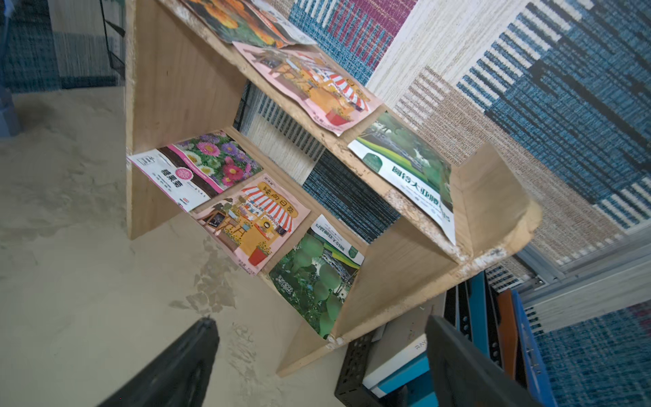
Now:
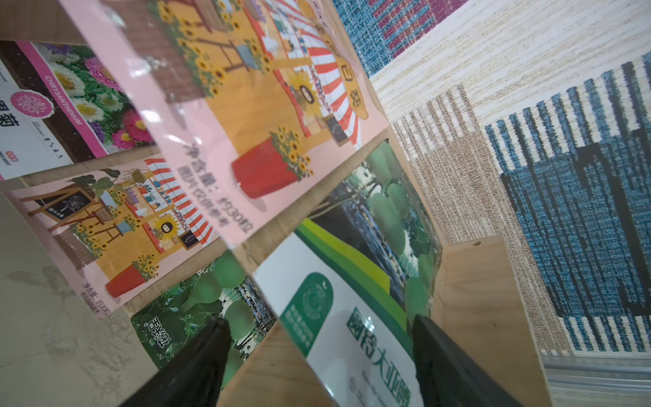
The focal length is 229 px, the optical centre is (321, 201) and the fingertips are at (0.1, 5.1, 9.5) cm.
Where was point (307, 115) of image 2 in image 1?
[341, 102]
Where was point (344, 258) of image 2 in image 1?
[382, 151]
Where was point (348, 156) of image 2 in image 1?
[366, 116]
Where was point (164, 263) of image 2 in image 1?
[272, 245]
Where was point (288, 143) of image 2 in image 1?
[339, 111]
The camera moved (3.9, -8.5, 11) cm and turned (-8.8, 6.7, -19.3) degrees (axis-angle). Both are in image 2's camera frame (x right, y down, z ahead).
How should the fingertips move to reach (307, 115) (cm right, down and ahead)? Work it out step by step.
Match in image 1: (341, 102)
Lens distortion: small, but non-square pixels can throw off triangulation
Depth by eye ≈ 11.8 cm
Right of the camera ≈ -0.7 cm
Down from the camera ≈ -4.1 cm
From the fingertips = (right, down, depth) − fingertips = (-0.7, -4.1, 11.8) − (0.1, 5.1, 9.5) = (-0.8, -9.2, 2.3) cm
Between the fingers? no
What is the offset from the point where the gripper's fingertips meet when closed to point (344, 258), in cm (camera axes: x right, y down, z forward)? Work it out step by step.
Match in image 1: (382, 151)
Lens distortion: small
Without the rotation = (382, 151) rotated by (8.8, -6.7, 19.3) degrees = (375, 134)
Parallax in y = 134 − 258 = -124 px
Pixels from centre = 134 − 201 = -67 px
Depth = (focal length × move down − pixels from centre × move ahead) ÷ parallax = (229 × (-8.5) − (-67) × 11) ÷ (-124) = (-1946.5 − (-737)) ÷ (-124) = -1209.5 ÷ (-124) = 9.8 cm
Right of the camera = (x − centre x) × depth ÷ focal length = (344 − 321) × 9.8 ÷ 229 = 1.0 cm
Down from the camera = (y − centre y) × depth ÷ focal length = (258 − 201) × 9.8 ÷ 229 = 2.4 cm
From the fingertips = (right, down, depth) − fingertips = (1.0, 2.4, 9.8) − (0.1, 5.1, 9.5) = (0.9, -2.7, 0.3) cm
Between the fingers? no
